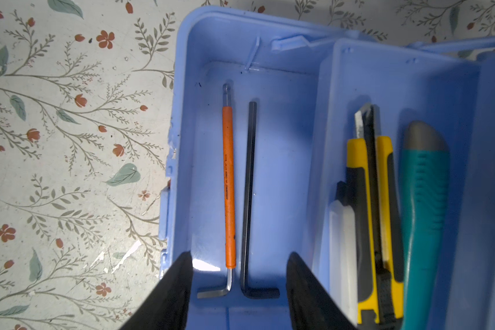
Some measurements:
Would you say the open tool kit at [285, 163] is less than 20 cm from the gripper's fingertips? (yes/no)
Answer:
Yes.
